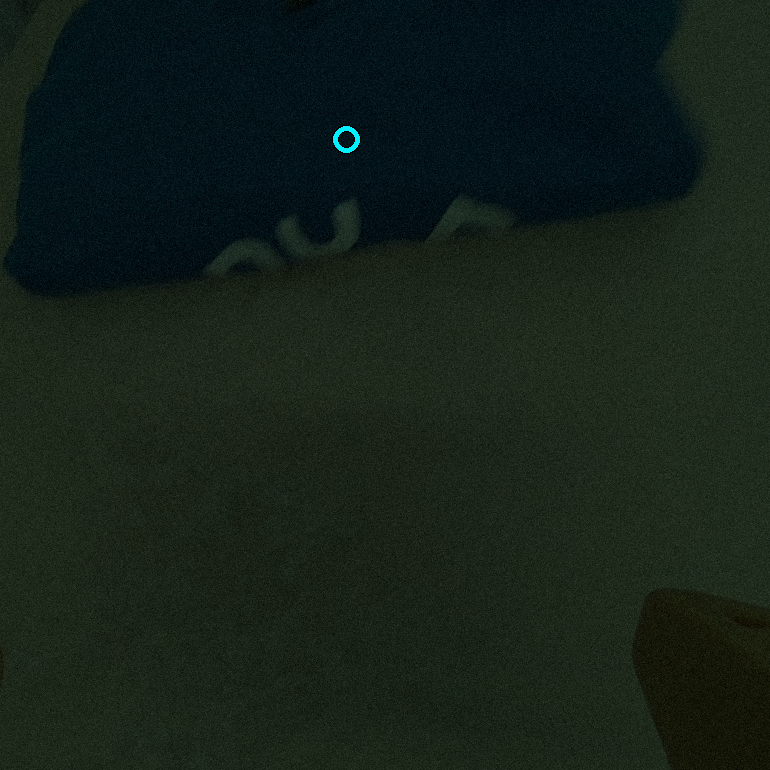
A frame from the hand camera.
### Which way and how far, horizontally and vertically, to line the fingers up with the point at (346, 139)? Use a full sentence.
Aiming the tool tip at the point at (346, 139) without moving forward requires 1.3 cm to the right and 5.2 cm up.

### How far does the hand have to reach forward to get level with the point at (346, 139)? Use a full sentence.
Measured along the approach axis, the fingertips are short of the point at (346, 139) by 18.4 cm.

